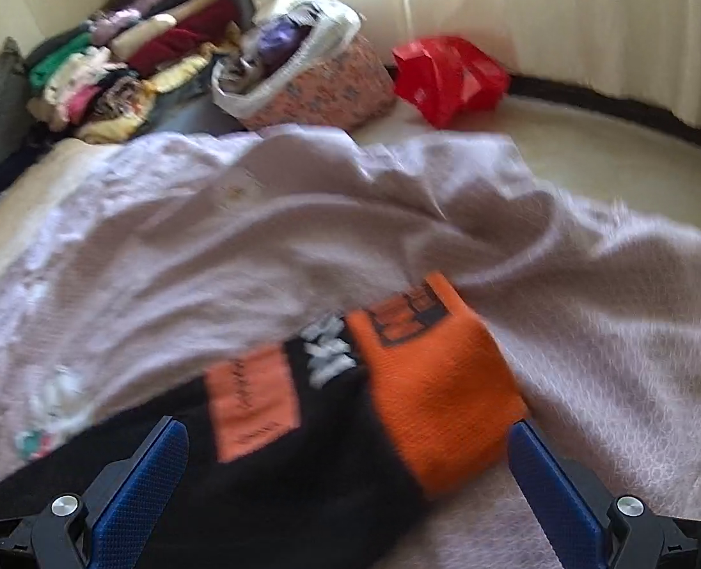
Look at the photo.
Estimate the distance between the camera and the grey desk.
I can't tell, because I don't see any grey desk.
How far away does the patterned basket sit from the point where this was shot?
The estimated depth of the patterned basket from the camera is 43.7 inches.
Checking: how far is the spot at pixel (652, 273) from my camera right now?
The distance between the lens and the spot at pixel (652, 273) is 4.6 inches.
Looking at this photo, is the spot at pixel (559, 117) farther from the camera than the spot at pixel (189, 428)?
Yep
